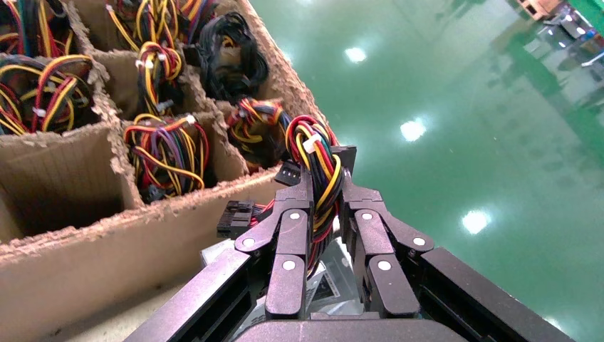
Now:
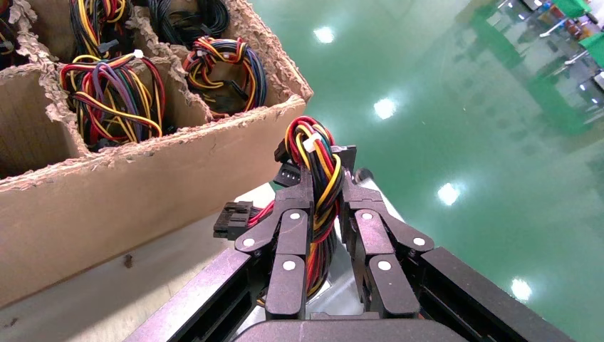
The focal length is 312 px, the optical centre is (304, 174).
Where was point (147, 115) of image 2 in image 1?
[192, 169]
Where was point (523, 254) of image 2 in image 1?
[553, 294]
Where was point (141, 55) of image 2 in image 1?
[192, 119]
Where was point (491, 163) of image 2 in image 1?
[521, 195]
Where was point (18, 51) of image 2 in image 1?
[92, 109]
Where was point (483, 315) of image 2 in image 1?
on the gripper
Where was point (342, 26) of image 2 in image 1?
[373, 48]
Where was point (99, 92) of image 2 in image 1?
[154, 148]
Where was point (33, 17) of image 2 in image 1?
[106, 78]
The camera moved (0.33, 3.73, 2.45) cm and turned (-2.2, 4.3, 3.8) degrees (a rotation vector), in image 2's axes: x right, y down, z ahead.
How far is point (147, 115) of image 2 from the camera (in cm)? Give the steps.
In image 1: (192, 169)
Lens distortion: small
Corrected for the turn = (192, 169) rotated by (2.2, -4.3, -3.8) degrees = (164, 165)
Parallax in y = 165 − 115 = 50 px
Pixels from centre = 165 − 174 = -9 px
Depth = (focal length × move down − pixels from centre × move ahead) / parallax = (312 × 3.73 − (-9) × 2.45) / 50 = (1163.76 − (-22.05)) / 50 = 1185.81 / 50 = 23.7 cm
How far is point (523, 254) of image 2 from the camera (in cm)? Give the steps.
In image 1: (553, 294)
Lens distortion: small
Corrected for the turn = (553, 294) rotated by (2.2, -4.3, -3.8) degrees = (520, 260)
Parallax in y = 260 − 254 = 6 px, too small to triangulate
Estimated depth ≈ 164.4 cm
